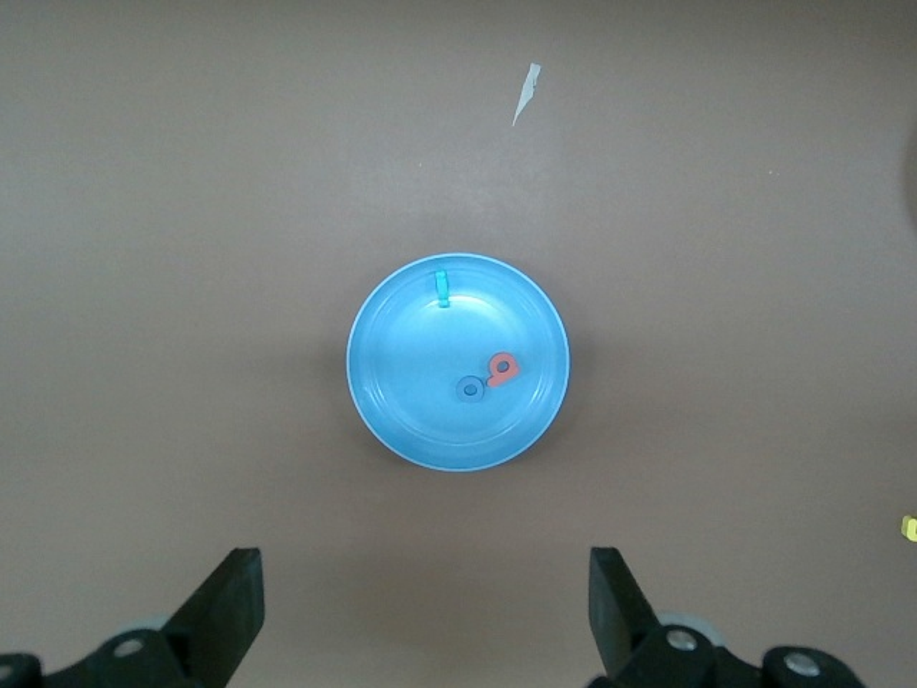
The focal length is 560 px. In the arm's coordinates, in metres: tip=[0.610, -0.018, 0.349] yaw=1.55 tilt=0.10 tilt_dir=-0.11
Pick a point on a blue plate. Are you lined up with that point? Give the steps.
Blue plate: pixel (456, 347)
Going straight down, the gripper lands at: (455, 344)
Error right in the picture ≈ 0.001 m
Error up in the picture ≈ -0.003 m
Picture right, in the arm's axes = (cos(yaw), sin(yaw)) = (cos(1.55), sin(1.55)) = (0.021, 1.000)
Picture up, in the arm's axes = (-sin(yaw), cos(yaw)) = (-1.000, 0.021)
Move = error right × picture right + error up × picture up = 0.001 × (0.021, 1.000) + (-0.003) × (-1.000, 0.021) = (0.003, 0.001) m
Goal = tip + move = (0.610, -0.018) + (0.003, 0.001) = (0.613, -0.017) m
Length of the move = √(0.003² + 0.001²) = 0.003 m
Lined up (within 0.02 m)? 0.003 < 0.02, so yes
